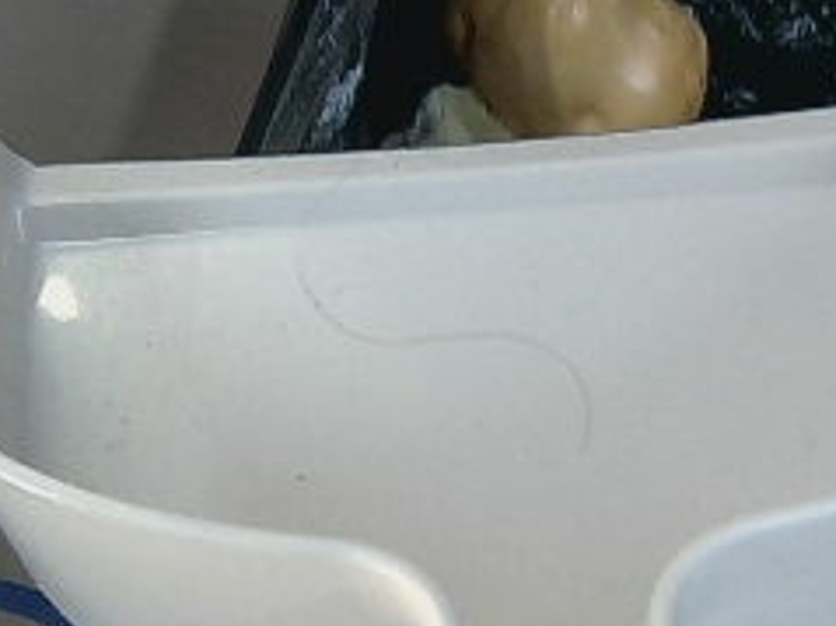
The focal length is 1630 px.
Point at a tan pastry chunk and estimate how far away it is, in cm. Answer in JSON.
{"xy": [575, 43], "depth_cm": 48.1}
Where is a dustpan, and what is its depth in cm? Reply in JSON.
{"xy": [351, 435], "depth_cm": 28.1}
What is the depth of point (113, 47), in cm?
61.3
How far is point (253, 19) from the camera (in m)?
0.608
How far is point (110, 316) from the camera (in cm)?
29.7
